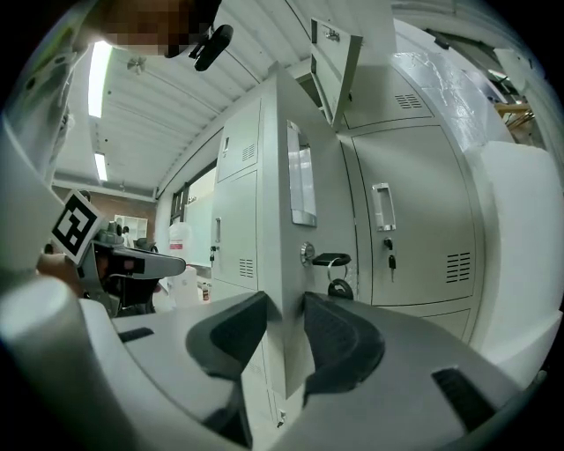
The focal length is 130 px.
In this image, the depth of the point at (161,230) is roughly 10.0 feet.
In the real scene, the point at (169,221) and the point at (340,139) are separated by 14.8 feet, point to point.
Comparing the point at (340,139) and the point at (190,144), the more distant object is the point at (190,144).
Judging by eye, the point at (165,231) is 10.2 feet from the camera.
The depth of the point at (359,199) is 0.9 feet.
The range from the camera to the point at (169,221) is 10.5 feet.
The point at (204,137) appears at a camera distance of 5.7 feet.
